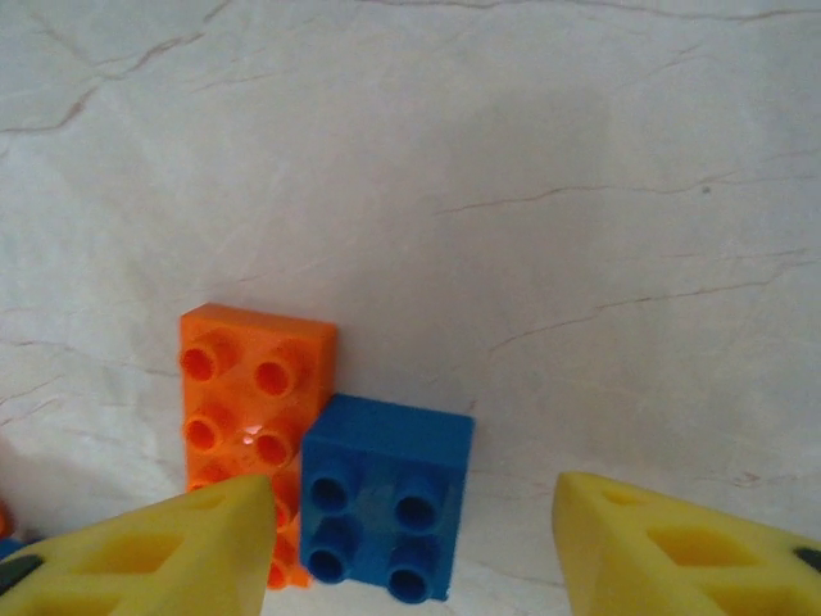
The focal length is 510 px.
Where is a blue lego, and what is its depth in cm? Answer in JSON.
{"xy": [382, 465], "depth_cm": 9.4}
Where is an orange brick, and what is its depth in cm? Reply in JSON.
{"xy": [258, 371], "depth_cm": 10.0}
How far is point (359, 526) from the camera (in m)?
0.10
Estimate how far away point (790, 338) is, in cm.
8.9
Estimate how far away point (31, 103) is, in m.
0.11
